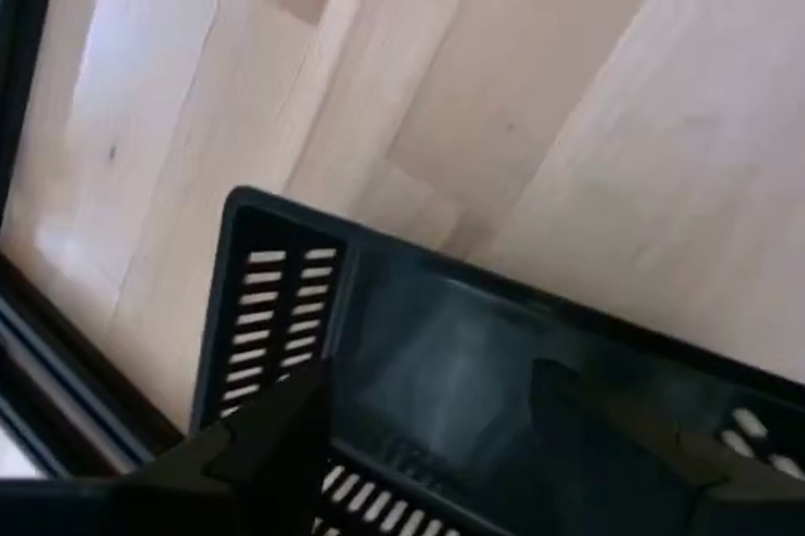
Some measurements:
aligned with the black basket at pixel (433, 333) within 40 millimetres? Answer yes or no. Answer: Yes.
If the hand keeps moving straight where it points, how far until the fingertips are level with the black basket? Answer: Roughly 64 millimetres.
